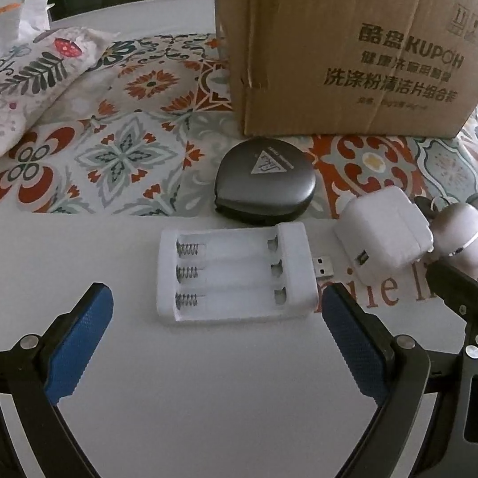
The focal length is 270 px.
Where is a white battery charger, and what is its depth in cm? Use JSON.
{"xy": [234, 275], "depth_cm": 13.2}
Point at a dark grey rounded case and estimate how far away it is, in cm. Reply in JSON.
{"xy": [265, 184], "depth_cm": 13.7}
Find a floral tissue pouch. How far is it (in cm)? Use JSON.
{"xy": [15, 86], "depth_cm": 18.1}
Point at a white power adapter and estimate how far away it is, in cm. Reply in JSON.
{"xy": [383, 235], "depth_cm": 11.5}
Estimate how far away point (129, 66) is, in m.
0.270
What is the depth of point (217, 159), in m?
0.182
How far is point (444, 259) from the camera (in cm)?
11.1
